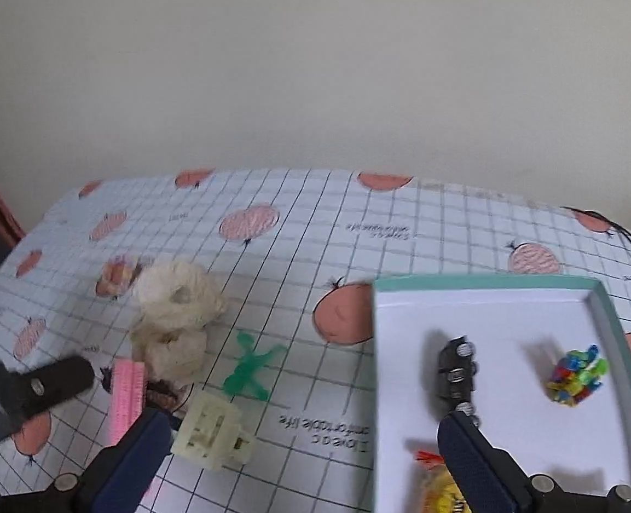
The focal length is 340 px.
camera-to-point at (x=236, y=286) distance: 325 mm
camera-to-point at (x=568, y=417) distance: 184 mm
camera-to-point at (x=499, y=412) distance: 201 mm
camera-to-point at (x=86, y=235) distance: 461 mm
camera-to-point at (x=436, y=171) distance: 442 mm
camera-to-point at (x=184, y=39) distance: 414 mm
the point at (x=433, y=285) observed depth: 268 mm
